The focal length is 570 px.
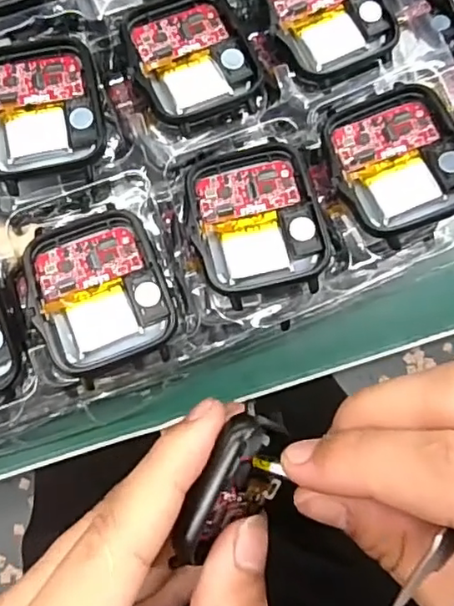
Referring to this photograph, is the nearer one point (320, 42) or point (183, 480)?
point (183, 480)

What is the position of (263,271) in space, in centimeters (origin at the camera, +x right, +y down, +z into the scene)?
(1.0, -1.0, 16.8)

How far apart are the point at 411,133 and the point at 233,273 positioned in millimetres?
70

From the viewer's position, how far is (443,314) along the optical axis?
23.9 cm

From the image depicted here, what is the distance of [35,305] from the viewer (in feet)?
0.513

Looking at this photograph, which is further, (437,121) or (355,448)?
(437,121)

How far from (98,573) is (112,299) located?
6.9cm

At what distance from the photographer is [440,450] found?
0.453ft

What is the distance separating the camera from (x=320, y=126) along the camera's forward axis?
178 mm

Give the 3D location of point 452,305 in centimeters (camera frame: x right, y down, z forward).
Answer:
(9.0, -0.1, 24.0)

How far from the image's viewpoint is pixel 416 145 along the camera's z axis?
17.5 centimetres

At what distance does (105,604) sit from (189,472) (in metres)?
0.036

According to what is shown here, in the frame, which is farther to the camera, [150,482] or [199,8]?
[199,8]

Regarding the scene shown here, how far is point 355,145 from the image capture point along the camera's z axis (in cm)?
17.6

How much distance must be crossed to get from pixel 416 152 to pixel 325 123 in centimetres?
2.9

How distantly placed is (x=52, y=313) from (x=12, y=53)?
0.082 metres

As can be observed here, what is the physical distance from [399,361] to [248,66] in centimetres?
86.0

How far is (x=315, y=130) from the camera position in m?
0.178

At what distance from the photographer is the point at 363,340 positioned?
23.5cm

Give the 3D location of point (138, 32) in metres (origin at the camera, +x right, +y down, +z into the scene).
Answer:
(-0.028, -0.087, 0.172)

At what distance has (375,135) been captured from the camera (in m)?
0.175
